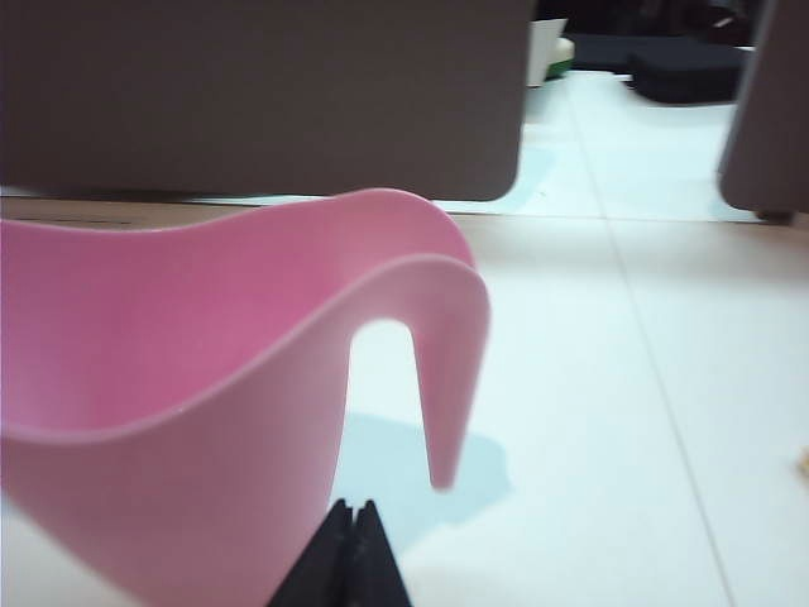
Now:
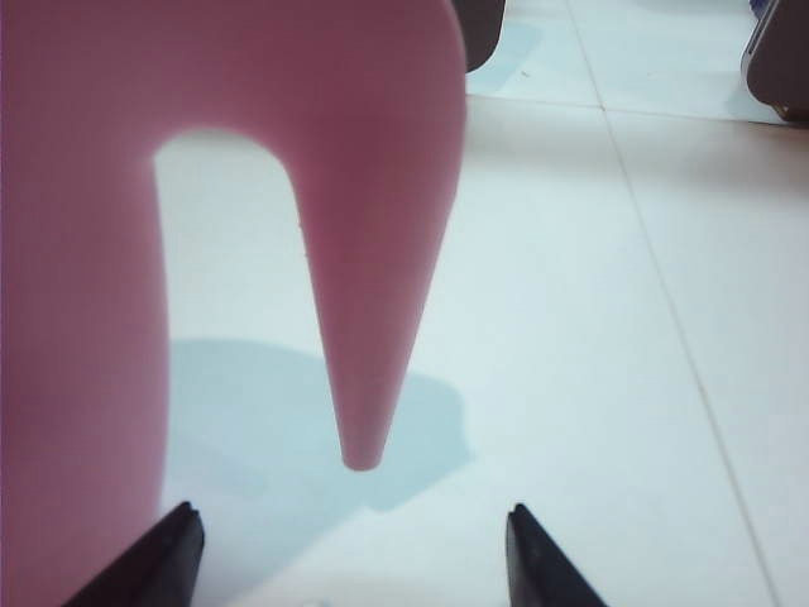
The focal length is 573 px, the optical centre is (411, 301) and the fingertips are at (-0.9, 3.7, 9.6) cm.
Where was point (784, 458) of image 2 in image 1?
[735, 480]
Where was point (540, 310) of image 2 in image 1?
[559, 383]
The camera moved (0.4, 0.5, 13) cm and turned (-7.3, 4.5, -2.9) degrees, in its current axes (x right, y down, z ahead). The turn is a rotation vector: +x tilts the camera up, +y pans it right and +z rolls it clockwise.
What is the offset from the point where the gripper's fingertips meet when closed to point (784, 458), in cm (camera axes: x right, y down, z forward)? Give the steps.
In image 1: (735, 480)
Lens distortion: small
Without the rotation = (735, 480) rotated by (7.3, -4.5, 2.9) degrees = (662, 411)
Shift in x = 662 - 784 = -122 px
Pixels from centre = 662 - 411 = 251 px
Depth = (focal length · move right - pixels from centre · move ahead) / shift = (573 · 0.4 - 251 · 13) / (-122) = (229.2 - 3263) / (-122) = -3033.8 / (-122) = 24.9 cm
Right of the camera ≈ 16.1 cm
Down from the camera ≈ 6.7 cm
From the fingertips = (right, down, depth) - fingertips = (16.1, 6.7, 24.9) - (-0.9, 3.7, 9.6) = (17.0, 3.0, 15.3) cm
Would the fingertips close on that exact spot? no
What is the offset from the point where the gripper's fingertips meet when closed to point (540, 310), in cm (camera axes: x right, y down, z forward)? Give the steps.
In image 1: (559, 383)
Lens distortion: small
Without the rotation = (559, 383) rotated by (7.3, -4.5, 2.9) degrees = (508, 315)
Shift in x = 508 - 540 = -32 px
Pixels from centre = 508 - 411 = 97 px
Depth = (focal length · move right - pixels from centre · move ahead) / shift = (573 · 0.4 - 97 · 13) / (-32) = (229.2 - 1261) / (-32) = -1031.8 / (-32) = 32.2 cm
Right of the camera = (x - centre x) · depth / focal length = (540 - 411) · 32.2 / 573 = 7.2 cm
Down from the camera = (y - centre y) · depth / focal length = (310 - 301) · 32.2 / 573 = 0.5 cm
From the fingertips = (right, down, depth) - fingertips = (7.2, 0.5, 32.2) - (-0.9, 3.7, 9.6) = (8.1, -3.2, 22.6) cm
Would the fingertips close on that exact spot? no
